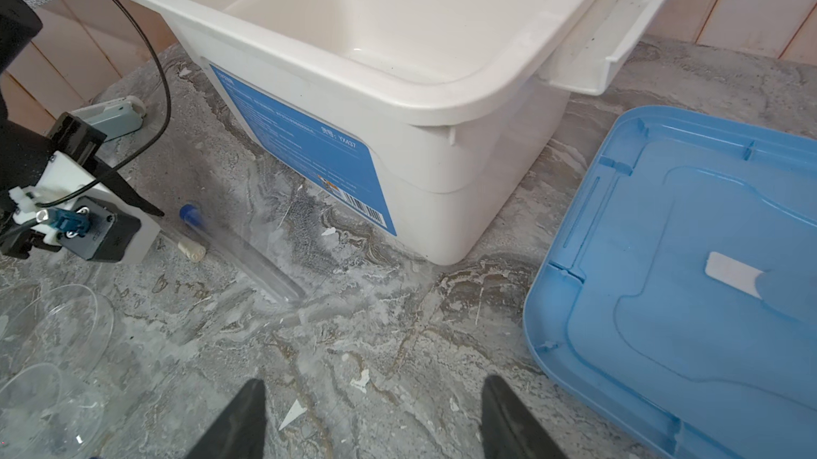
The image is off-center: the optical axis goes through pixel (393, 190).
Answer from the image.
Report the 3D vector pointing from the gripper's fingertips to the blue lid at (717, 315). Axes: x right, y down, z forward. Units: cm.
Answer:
(21.1, 2.0, 12.4)
